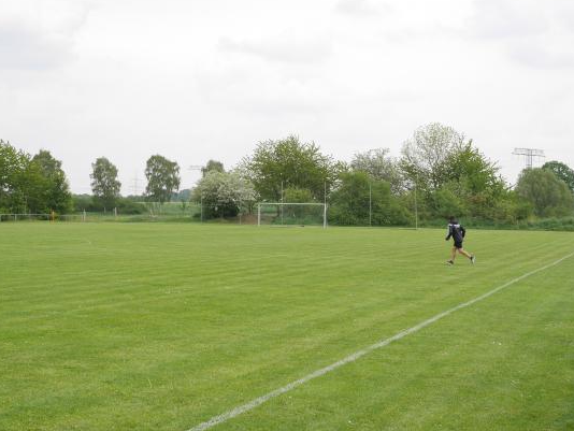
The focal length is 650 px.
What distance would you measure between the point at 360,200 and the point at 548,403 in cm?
6944

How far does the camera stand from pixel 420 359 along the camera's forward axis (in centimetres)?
861

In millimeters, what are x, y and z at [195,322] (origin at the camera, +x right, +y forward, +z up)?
(-1557, 11002, -1822)

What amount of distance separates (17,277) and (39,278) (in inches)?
25.4

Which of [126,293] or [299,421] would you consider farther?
[126,293]

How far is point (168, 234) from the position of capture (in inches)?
1766

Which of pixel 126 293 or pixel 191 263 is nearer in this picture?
pixel 126 293

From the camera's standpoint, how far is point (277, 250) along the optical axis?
29476mm

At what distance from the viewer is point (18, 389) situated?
6894mm

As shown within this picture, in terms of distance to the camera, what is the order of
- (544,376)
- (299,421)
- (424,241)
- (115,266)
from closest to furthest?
(299,421)
(544,376)
(115,266)
(424,241)

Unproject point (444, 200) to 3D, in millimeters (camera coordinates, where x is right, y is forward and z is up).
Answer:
(18658, 77350, 1774)

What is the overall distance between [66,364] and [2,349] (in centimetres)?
134

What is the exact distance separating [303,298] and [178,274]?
5604mm

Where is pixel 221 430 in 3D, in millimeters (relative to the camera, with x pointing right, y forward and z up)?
(-579, 5771, -1916)

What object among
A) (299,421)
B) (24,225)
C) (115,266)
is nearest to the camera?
(299,421)

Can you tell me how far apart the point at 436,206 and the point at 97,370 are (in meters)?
73.5

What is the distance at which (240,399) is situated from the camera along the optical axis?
6.68 m

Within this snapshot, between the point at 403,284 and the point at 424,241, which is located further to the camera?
the point at 424,241

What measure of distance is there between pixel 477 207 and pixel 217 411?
7502 cm

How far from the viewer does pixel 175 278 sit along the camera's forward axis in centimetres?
1750

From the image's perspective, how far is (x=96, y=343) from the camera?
925 centimetres

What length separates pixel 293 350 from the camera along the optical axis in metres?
9.00

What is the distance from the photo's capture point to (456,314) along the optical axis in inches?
490
